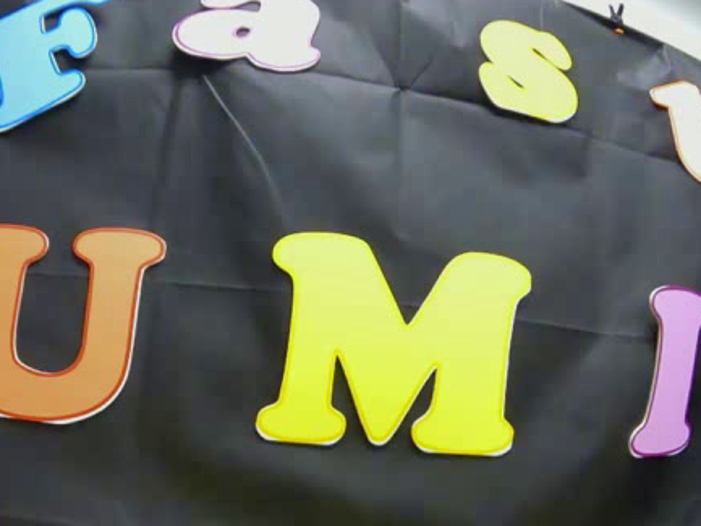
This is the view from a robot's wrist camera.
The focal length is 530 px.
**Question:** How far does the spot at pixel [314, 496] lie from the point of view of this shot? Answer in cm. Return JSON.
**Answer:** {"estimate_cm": 56.5}

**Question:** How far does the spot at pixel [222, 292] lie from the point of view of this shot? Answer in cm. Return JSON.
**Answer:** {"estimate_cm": 61.8}

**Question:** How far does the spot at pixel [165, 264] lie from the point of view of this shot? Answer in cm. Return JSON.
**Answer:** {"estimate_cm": 61.8}

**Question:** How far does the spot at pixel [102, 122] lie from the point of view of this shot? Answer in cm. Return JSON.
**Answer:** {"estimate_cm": 65.9}

